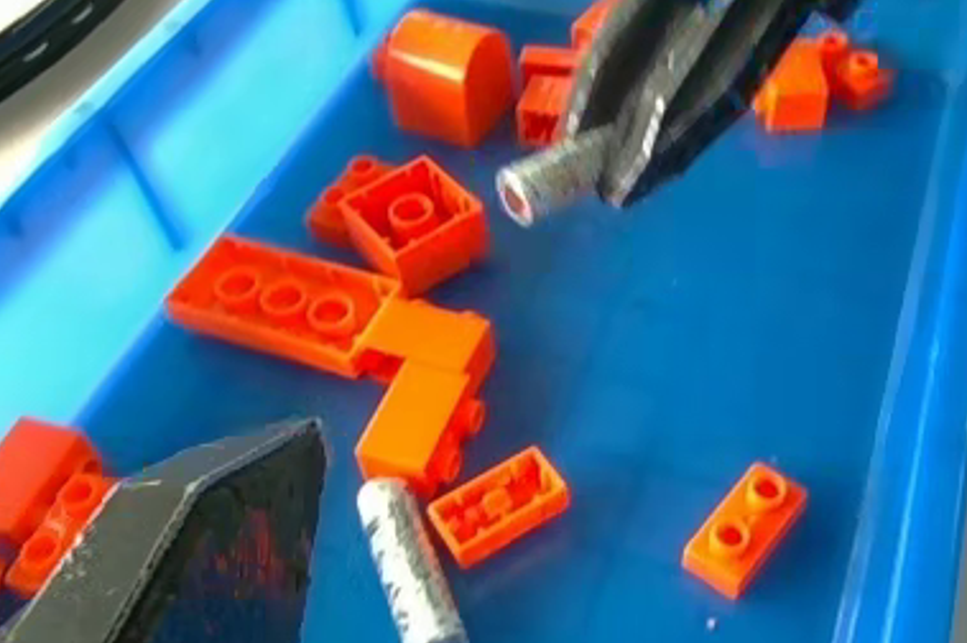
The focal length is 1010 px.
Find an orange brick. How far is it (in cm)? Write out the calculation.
Pixel: (725, 554)
Edges: (705, 580), (785, 478)
Apparent span = √((785 − 705)² + (580 − 478)²) = 130 px
True span ≈ 3.0 cm
Distance from the camera = focal length × true span / apparent span = 1010 × 3.0 / 130 = 23.3 cm
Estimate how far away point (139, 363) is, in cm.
27.6
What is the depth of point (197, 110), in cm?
28.9
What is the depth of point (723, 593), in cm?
22.9
